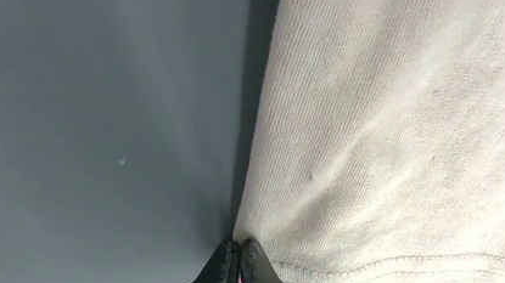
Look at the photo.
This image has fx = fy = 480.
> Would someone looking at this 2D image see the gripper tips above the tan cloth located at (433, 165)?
No.
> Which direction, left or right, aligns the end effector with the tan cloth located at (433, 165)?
The answer is right.
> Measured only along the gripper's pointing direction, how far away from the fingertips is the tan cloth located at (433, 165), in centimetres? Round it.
Approx. 1 centimetre.
